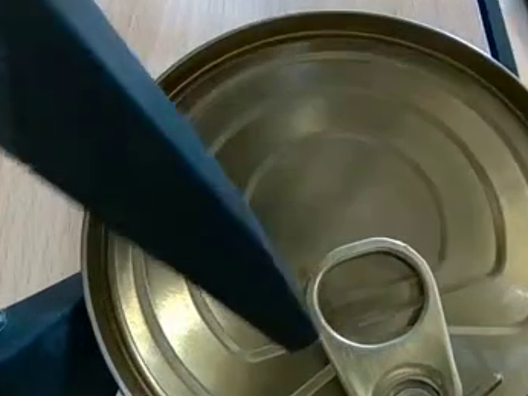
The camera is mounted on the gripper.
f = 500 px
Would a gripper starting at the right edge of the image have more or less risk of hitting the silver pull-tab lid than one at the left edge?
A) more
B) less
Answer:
A
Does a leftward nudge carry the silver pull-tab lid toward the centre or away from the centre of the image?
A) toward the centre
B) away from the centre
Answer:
A
